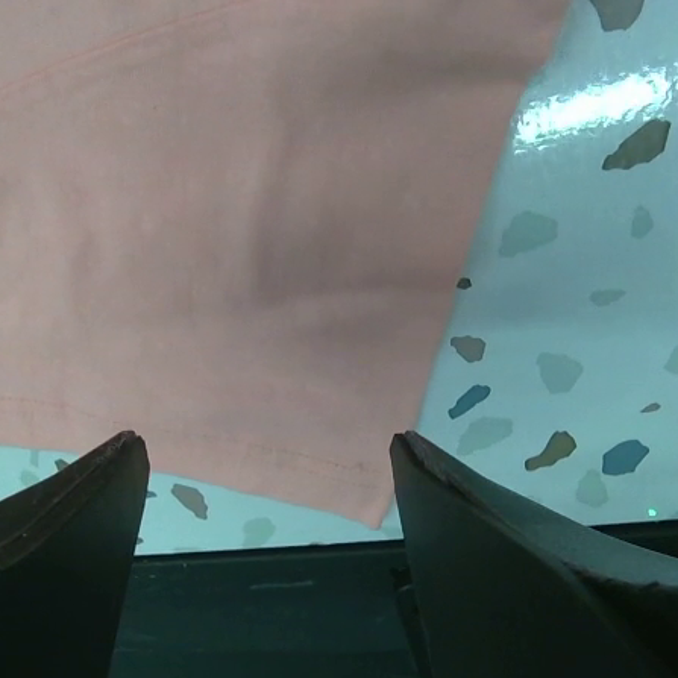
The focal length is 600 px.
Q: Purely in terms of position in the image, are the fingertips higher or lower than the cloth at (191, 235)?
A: Lower.
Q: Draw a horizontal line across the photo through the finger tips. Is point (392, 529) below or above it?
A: Below.
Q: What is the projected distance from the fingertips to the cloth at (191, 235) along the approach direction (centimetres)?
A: 6 centimetres forward.
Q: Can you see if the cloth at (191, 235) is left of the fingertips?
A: yes
